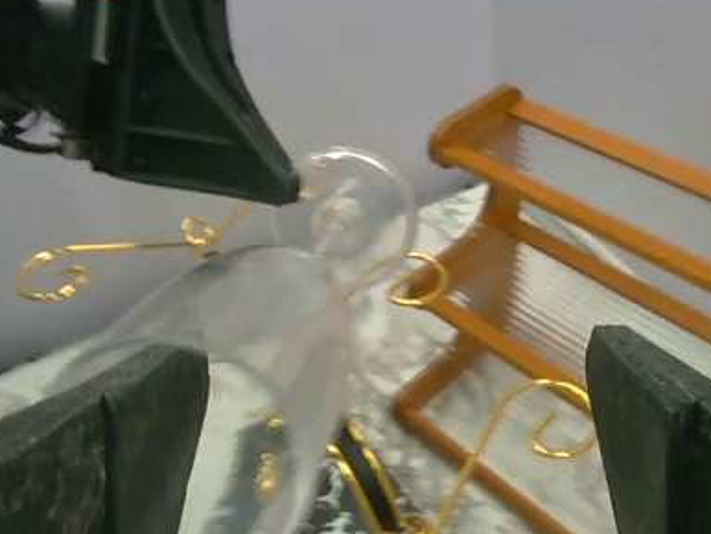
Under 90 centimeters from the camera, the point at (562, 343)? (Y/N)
Y.
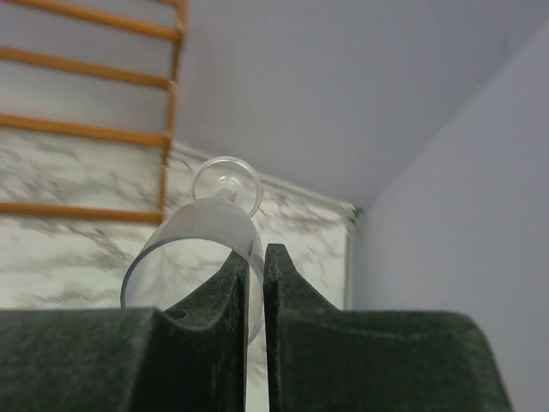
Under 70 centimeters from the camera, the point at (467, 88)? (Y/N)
Y.
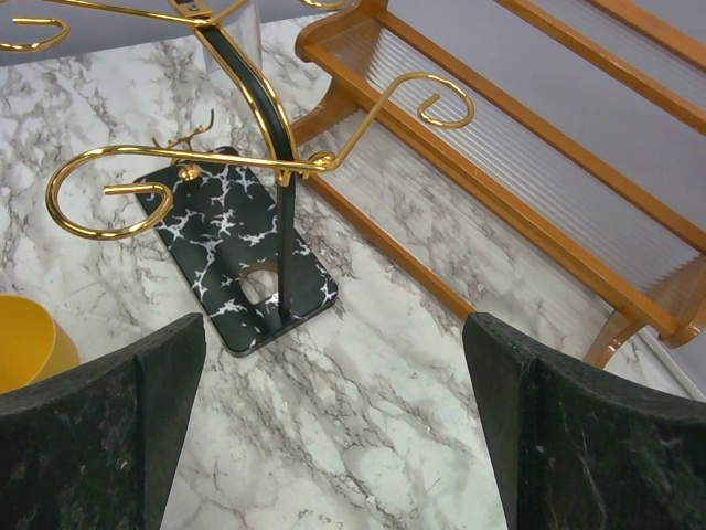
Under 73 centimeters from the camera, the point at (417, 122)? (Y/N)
Y.
